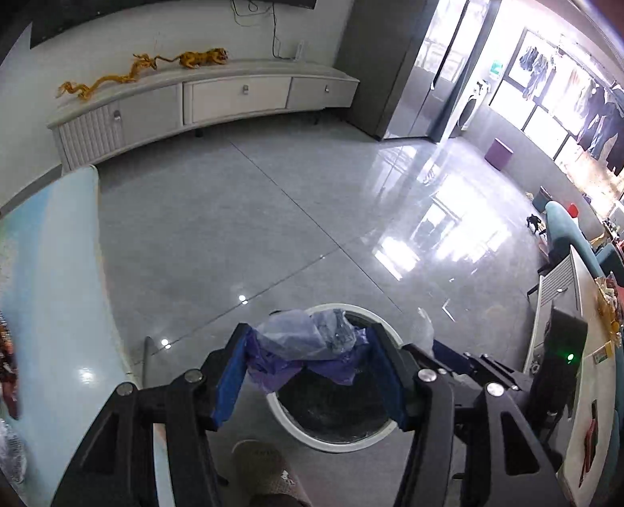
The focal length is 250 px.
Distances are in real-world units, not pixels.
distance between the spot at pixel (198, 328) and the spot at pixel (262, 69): 117.8 centimetres
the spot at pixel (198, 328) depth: 57.9 centimetres
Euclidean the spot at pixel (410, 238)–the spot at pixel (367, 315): 70.7 centimetres
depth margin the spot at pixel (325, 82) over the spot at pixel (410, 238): 23.2 centimetres
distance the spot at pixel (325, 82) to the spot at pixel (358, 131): 48.2 centimetres
